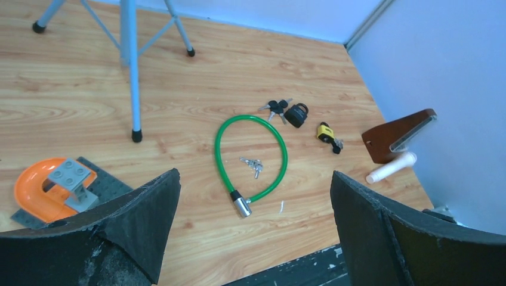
Is the gripper going to be short of the silver cylinder located at <241, 206> even after moving 200 mm in the direction it points? Reply YES or NO.

NO

sideways offset the silver cylinder located at <241, 206> vs gripper
[mm] A rough figure will do.

31 mm left

